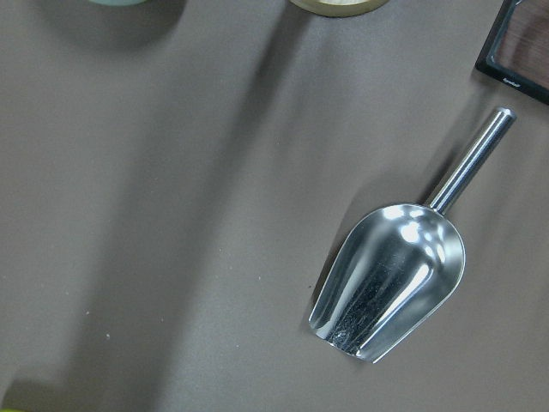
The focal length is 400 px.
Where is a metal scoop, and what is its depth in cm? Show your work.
Location: (399, 263)
Edges: (396, 204), (463, 271)
Span in pixels = √((463 − 396)² + (271 − 204)²) = 95 px
Actual span ≈ 7.6 cm
Distance from the camera = focal length × actual span ÷ span in pixels = 400 × 7.6 ÷ 95 = 32.0 cm
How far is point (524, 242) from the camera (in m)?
0.364
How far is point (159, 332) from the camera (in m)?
0.350
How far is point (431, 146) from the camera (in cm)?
35.6
